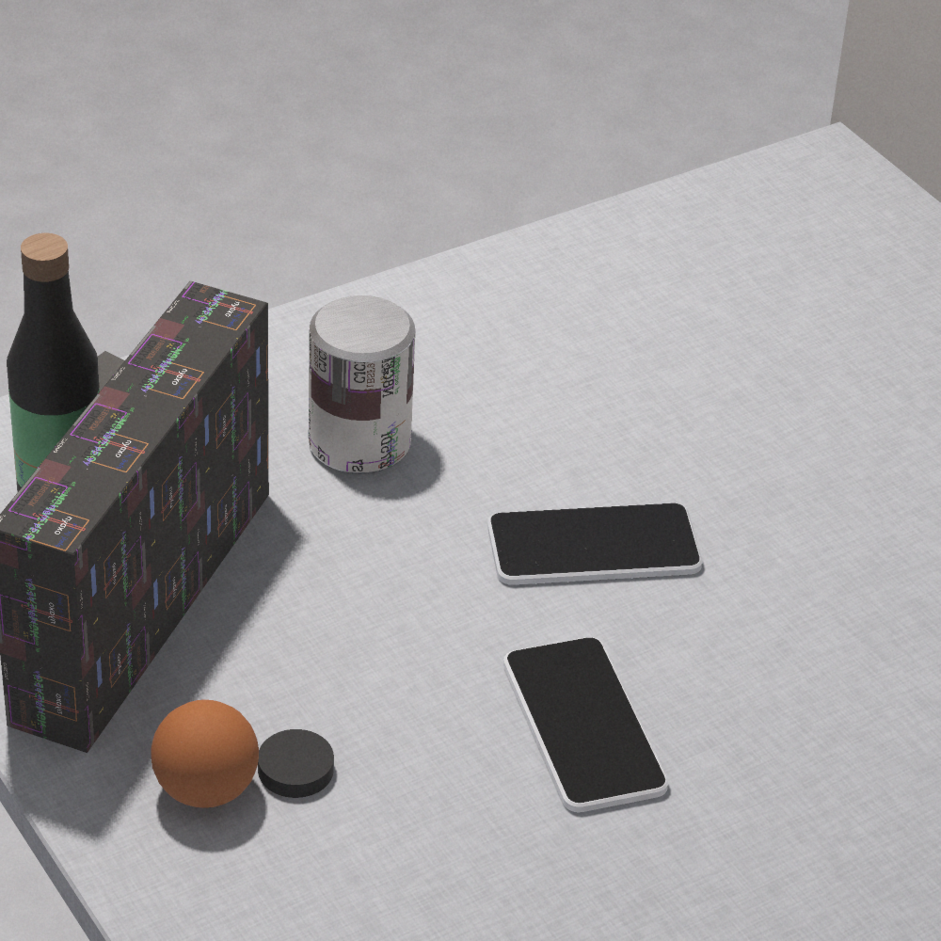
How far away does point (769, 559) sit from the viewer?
191.3cm

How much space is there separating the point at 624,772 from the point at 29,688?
0.379m

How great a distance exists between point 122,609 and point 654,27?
2297 mm

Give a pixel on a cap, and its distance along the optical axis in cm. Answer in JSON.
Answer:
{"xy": [295, 763], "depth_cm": 173.0}

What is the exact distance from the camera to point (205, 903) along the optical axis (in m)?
1.656

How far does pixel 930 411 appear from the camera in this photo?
2045mm

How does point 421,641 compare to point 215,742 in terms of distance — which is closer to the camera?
point 215,742

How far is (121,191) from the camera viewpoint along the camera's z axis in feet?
11.506

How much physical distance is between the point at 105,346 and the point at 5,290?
6.62 inches

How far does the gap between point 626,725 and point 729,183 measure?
64.0 centimetres

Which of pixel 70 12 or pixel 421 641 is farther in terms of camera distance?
pixel 70 12

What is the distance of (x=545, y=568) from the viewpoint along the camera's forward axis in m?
1.884

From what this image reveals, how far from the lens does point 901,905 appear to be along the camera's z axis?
5.511 feet

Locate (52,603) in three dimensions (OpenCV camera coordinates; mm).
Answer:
(-254, 81, 1668)

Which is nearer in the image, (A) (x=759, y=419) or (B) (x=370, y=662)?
(B) (x=370, y=662)

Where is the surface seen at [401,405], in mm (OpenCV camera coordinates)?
(-49, -46, 1934)

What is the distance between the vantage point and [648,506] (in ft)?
6.356

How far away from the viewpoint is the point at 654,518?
1.928m

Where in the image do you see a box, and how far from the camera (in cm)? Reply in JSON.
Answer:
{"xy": [133, 515], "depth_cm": 170.6}
